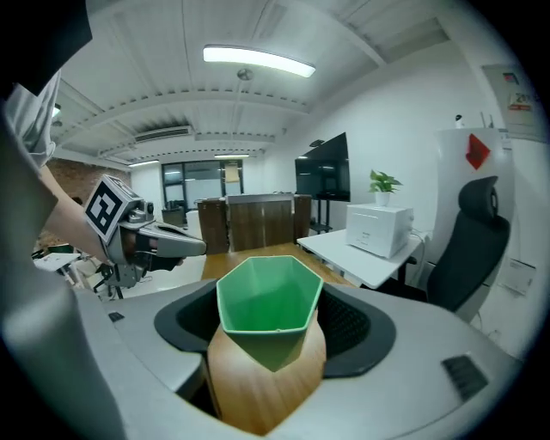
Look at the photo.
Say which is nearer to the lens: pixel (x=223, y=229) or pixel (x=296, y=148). pixel (x=223, y=229)
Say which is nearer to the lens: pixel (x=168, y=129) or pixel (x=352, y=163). pixel (x=352, y=163)
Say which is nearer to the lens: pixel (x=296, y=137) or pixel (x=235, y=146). pixel (x=296, y=137)
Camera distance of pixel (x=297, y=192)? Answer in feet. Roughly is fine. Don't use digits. eight feet
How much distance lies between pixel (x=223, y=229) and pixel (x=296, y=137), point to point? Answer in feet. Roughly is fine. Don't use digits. nine feet
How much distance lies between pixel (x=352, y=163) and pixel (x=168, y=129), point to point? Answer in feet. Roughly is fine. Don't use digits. twelve feet
